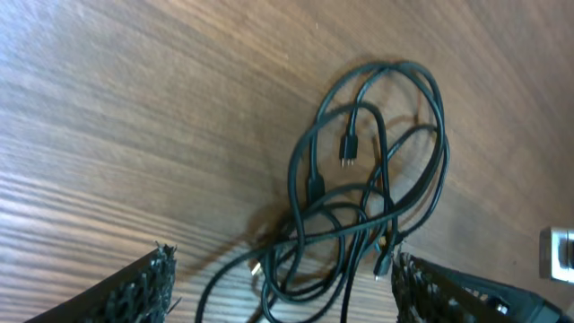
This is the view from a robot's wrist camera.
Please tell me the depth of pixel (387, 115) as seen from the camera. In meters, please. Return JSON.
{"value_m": 0.266}
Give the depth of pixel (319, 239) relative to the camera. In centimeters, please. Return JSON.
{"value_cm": 25.1}
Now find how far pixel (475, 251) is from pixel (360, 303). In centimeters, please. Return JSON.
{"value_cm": 20.4}
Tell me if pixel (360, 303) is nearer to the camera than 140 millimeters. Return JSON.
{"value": false}
